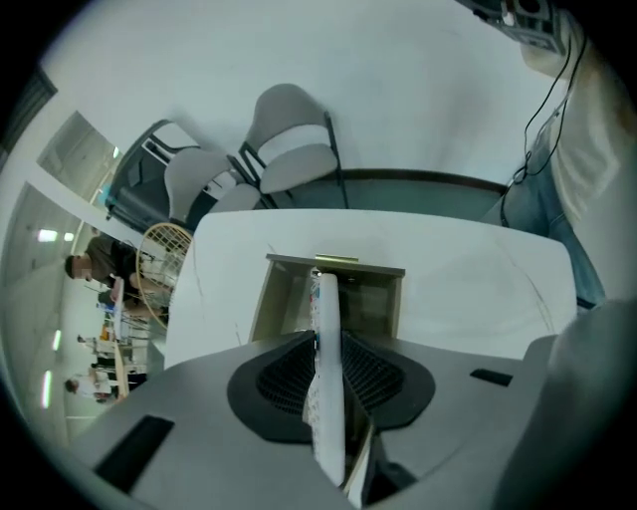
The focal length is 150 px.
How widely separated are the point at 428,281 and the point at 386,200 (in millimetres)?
1129

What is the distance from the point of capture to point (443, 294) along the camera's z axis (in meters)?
0.124

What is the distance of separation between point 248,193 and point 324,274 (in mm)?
901

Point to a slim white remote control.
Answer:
[326,398]

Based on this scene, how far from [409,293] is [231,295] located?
21.9cm

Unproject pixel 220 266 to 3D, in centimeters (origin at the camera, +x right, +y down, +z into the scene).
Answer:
(-16.3, 1.7, 21.1)

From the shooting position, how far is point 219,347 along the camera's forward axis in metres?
0.162

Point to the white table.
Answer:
(468,280)

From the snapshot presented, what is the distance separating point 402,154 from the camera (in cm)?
91.8

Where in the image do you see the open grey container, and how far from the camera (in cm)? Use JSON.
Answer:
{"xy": [282, 299], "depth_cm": 14.6}

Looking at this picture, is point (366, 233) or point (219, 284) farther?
point (219, 284)

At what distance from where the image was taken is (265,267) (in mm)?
186

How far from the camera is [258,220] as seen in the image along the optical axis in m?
0.222

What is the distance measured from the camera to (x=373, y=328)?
12.9 centimetres

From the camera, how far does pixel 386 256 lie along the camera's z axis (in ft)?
0.499

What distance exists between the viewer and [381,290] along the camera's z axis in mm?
140

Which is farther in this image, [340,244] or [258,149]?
[258,149]

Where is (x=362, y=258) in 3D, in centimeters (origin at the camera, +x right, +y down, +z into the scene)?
(4.2, 0.3, 15.8)

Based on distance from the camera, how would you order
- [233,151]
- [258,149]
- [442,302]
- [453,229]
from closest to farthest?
[442,302], [453,229], [258,149], [233,151]

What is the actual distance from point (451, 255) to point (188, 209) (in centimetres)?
118.5
